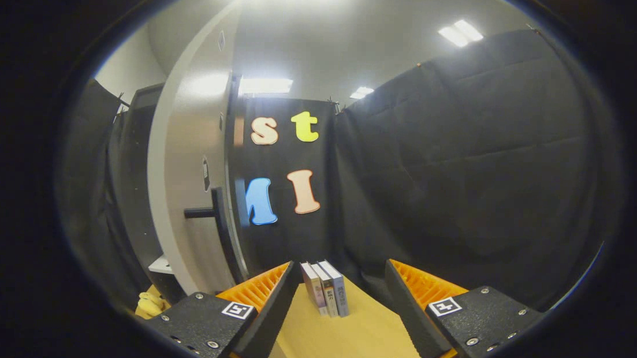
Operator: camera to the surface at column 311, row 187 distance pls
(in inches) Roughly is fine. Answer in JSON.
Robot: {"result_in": 48}
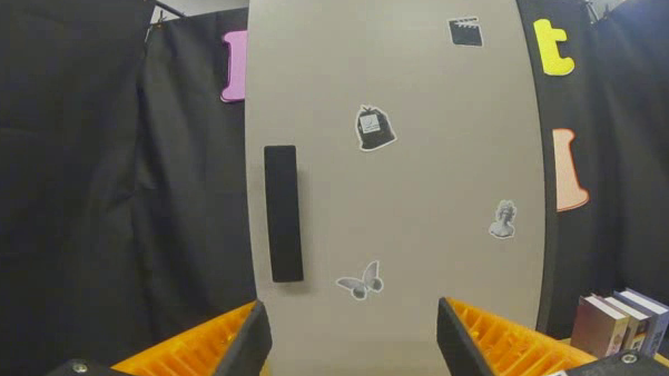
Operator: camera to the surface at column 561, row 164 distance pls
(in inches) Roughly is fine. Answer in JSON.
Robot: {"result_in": 40}
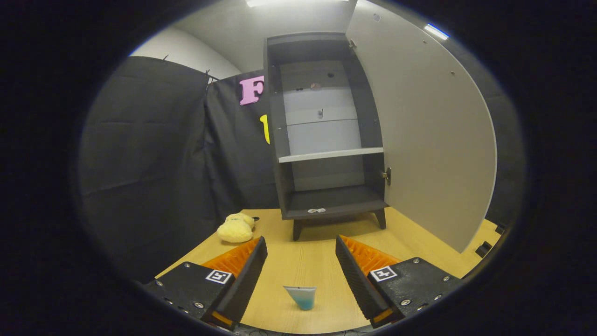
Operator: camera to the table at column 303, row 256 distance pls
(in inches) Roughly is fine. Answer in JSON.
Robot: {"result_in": 15}
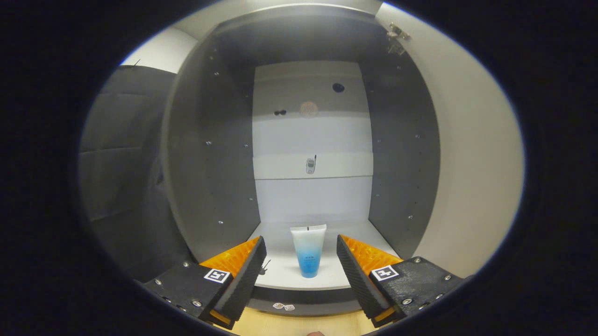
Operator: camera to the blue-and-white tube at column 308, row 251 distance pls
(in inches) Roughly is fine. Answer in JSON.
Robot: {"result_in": 8}
